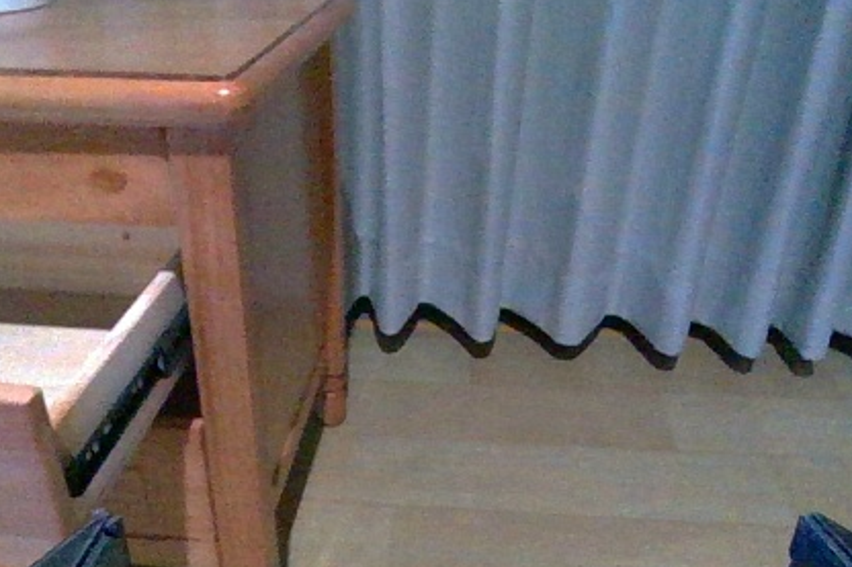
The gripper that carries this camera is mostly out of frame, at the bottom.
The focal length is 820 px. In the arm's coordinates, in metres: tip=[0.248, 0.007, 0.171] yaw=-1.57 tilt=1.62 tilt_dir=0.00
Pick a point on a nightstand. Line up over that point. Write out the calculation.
Nightstand: pixel (226, 89)
Spot straight below the gripper: below the picture
Gap right in the picture ≈ -0.095 m
Gap up in the picture ≈ 0.372 m
Picture right, in the arm's axes = (cos(yaw), sin(yaw)) = (cos(-1.57), sin(-1.57)) = (0.001, -1.000)
Picture up, in the arm's axes = (-sin(yaw), cos(yaw)) = (1.000, 0.001)
Move = gap right × picture right + gap up × picture up = -0.095 × (0.001, -1.000) + 0.372 × (1.000, 0.001) = (0.372, 0.095) m
New position = tip + move = (0.248, 0.007) + (0.372, 0.095) = (0.620, 0.102) m
Distance to move = √(0.372² + 0.095²) = 0.384 m
Already lined up (within 0.02 m)? 0.384 ≥ 0.02, so no
